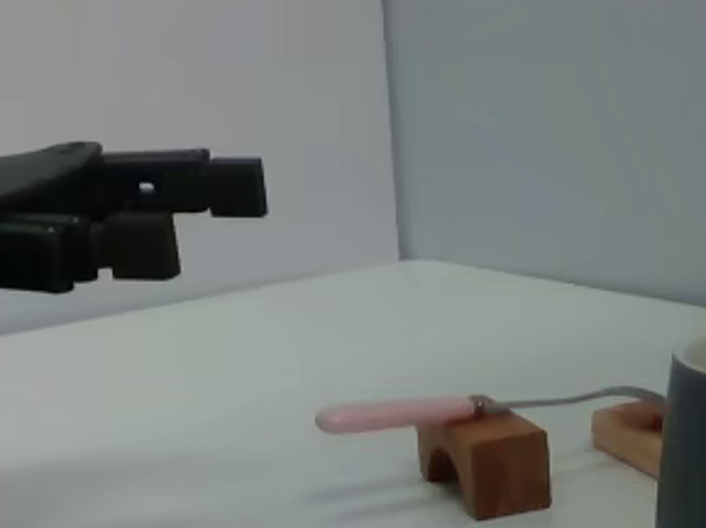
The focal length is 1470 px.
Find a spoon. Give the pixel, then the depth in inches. (414, 411), 21.3 inches
